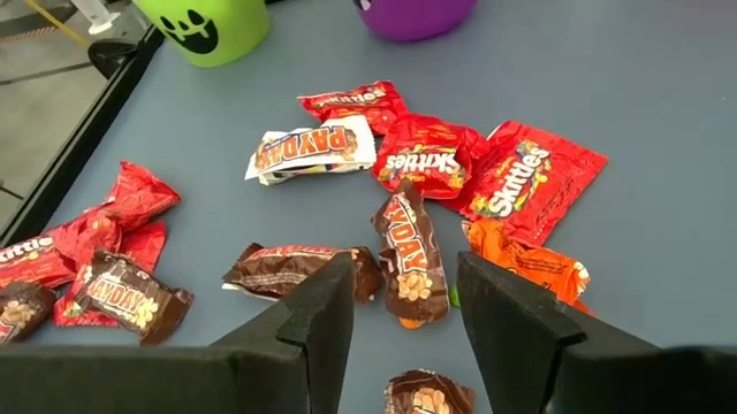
(1) Would a left-to-right scan of this photo reach the dark brown candy located at (27, 298) before the orange candy packet located at (538, 263)? Return JSON.
Solution: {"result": "yes"}
(2) Does nudging the orange candy packet located at (538, 263) toward the right edge of the picture mean closing in on the brown Payday bar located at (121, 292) sideways? Return JSON.
Solution: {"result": "no"}
